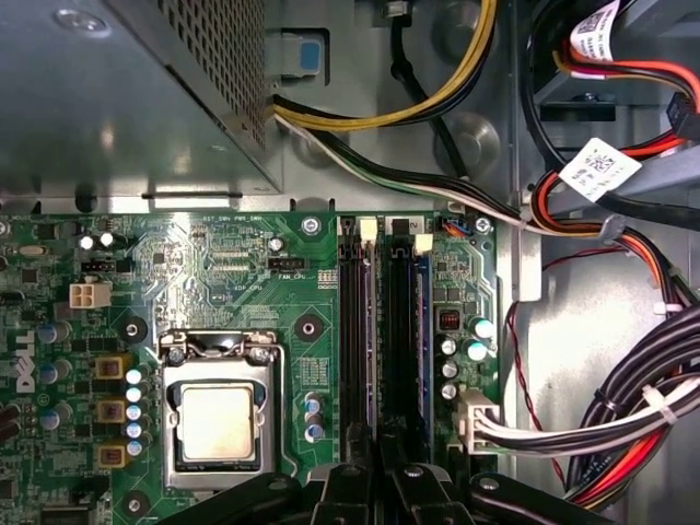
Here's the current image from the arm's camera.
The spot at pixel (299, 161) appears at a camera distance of 19.4 centimeters.
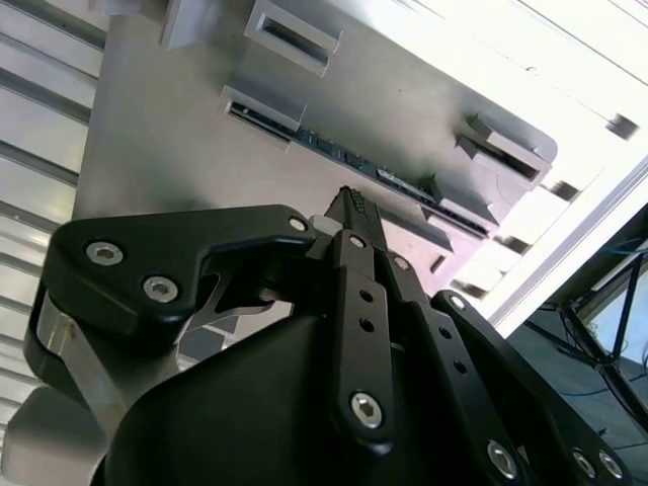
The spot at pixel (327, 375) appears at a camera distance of 7.2 centimeters.
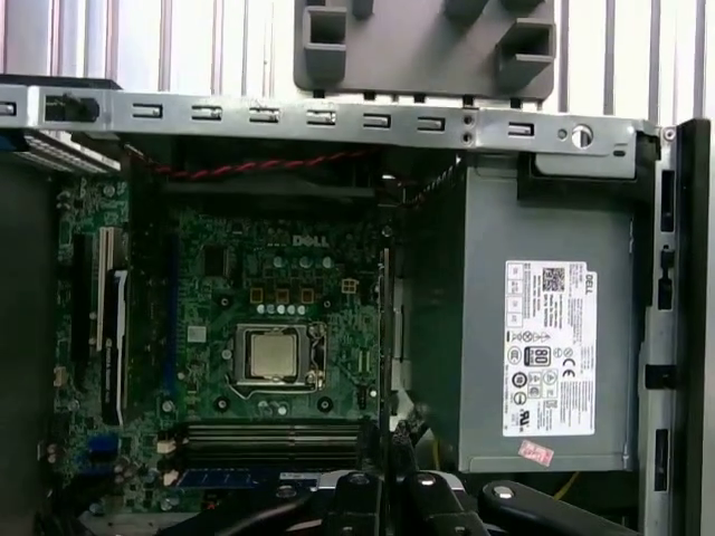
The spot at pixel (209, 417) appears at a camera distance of 32.4 centimeters.
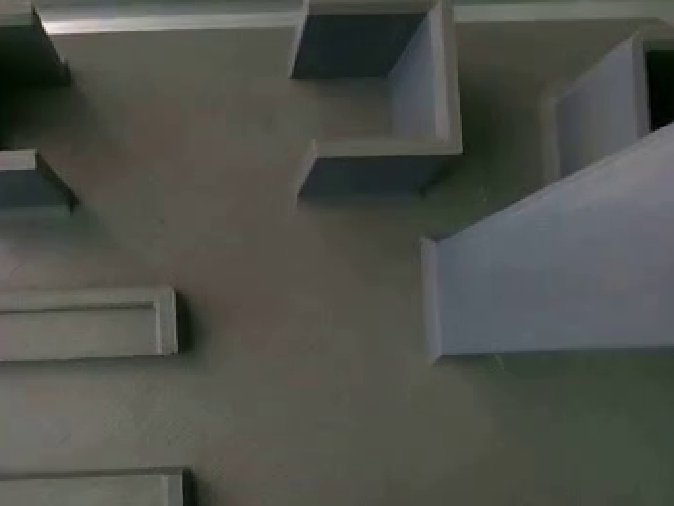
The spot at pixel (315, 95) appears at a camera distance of 21.3 centimeters.
